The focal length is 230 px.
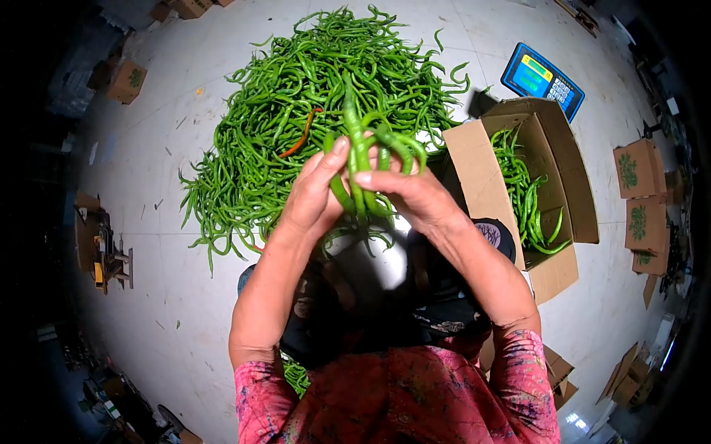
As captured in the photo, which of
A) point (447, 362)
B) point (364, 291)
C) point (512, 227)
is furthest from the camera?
point (364, 291)

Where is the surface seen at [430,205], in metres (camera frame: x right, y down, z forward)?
(0.071, -0.020, 0.230)

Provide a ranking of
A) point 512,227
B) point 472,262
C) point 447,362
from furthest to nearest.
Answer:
point 512,227 → point 447,362 → point 472,262

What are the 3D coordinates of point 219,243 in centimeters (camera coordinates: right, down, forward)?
(-55.9, 7.4, 76.2)

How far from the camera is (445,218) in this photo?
0.791ft

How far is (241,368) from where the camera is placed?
0.793 feet

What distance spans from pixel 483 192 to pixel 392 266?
1.336 ft

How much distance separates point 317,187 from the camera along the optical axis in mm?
231

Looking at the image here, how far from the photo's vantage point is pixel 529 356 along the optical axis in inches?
7.82

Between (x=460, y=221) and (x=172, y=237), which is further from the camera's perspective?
(x=172, y=237)

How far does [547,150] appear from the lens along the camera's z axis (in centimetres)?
42.2

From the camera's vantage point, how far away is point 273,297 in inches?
10.64

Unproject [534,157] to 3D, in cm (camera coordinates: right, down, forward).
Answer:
(47.5, -18.5, 47.6)

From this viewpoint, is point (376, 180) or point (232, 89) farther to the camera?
point (232, 89)

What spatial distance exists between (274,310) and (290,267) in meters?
0.07

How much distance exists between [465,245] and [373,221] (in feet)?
1.63

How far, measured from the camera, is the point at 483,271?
0.25 meters

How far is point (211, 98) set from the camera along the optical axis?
2.685 ft

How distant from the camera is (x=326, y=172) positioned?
23.0 cm

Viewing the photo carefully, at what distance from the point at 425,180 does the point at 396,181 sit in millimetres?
32

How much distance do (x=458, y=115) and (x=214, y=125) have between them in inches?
41.43

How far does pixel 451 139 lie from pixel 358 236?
1.391 feet

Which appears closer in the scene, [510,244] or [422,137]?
[510,244]
